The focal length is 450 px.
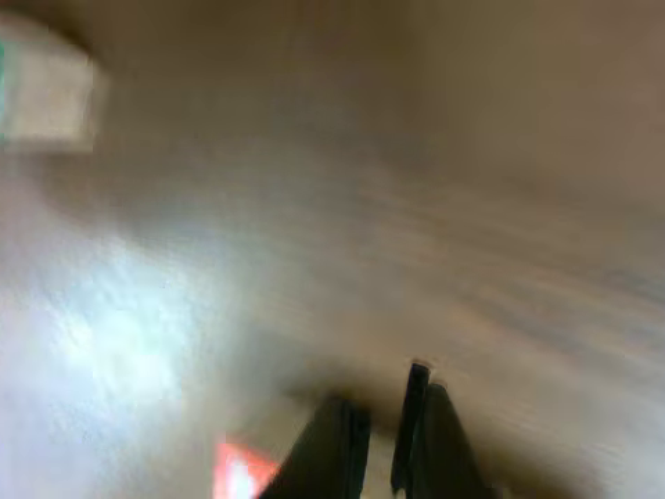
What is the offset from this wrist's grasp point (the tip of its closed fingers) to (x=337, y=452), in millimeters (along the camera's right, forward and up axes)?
(-4, -31, 6)

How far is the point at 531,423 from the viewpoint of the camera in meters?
0.130

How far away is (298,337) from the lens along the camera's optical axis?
154mm

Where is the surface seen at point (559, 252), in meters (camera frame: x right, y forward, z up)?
(0.060, 0.116, -0.001)

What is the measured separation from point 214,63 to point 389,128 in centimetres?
6.1

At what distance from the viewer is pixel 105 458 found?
21.1cm

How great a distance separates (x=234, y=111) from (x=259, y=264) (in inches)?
1.96

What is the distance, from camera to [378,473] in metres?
0.155

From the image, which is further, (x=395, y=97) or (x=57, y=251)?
(x=57, y=251)

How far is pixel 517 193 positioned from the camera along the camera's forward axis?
0.117m

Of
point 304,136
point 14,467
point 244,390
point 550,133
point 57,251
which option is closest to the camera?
point 550,133

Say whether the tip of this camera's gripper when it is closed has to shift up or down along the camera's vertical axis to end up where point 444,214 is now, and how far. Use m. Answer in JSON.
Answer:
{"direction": "up", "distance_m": 0.045}

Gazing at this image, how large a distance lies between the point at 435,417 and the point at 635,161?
8.1cm

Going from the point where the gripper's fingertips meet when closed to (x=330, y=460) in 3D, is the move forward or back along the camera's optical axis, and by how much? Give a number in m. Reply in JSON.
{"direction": "back", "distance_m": 0.033}

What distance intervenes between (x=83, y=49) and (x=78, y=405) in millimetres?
152

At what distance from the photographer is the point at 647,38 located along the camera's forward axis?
0.098 meters

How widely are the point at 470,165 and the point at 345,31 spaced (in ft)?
0.167

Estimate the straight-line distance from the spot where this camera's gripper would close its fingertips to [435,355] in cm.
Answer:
5.0

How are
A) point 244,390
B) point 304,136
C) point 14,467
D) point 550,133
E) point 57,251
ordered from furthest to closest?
1. point 14,467
2. point 57,251
3. point 244,390
4. point 304,136
5. point 550,133

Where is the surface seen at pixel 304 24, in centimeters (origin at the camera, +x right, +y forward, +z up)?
(-0.8, 12.8, 6.4)

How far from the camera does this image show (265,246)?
0.494 feet

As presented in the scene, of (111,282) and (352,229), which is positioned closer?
(352,229)

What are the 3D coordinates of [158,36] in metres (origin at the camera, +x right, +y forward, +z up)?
(-0.056, 0.147, 0.069)

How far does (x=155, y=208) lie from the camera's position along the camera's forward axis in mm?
164

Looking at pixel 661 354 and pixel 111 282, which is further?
pixel 111 282

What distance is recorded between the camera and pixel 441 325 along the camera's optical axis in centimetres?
13.3

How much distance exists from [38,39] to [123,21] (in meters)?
0.027
